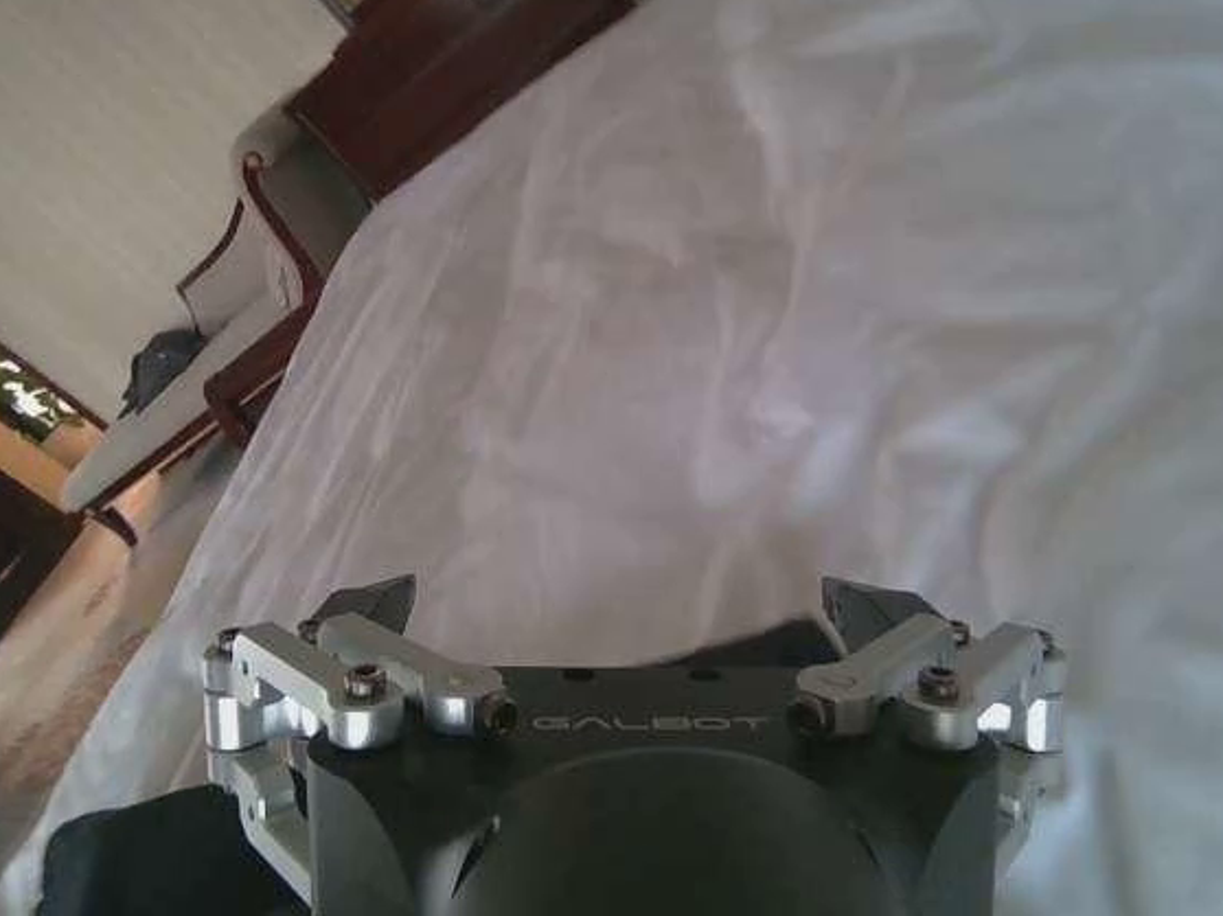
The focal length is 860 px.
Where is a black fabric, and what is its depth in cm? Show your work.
Location: (167, 356)
Endpoints: (123, 398), (193, 329)
Span in the image = √((193 - 123)² + (398 - 329)²) = 98 px
Physical span ≈ 45.1 cm
Depth = focal length × physical span / span in the image = 860 × 45.1 / 98 = 395.8 cm
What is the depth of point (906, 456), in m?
0.367
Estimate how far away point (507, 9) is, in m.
2.777
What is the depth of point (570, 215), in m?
0.836
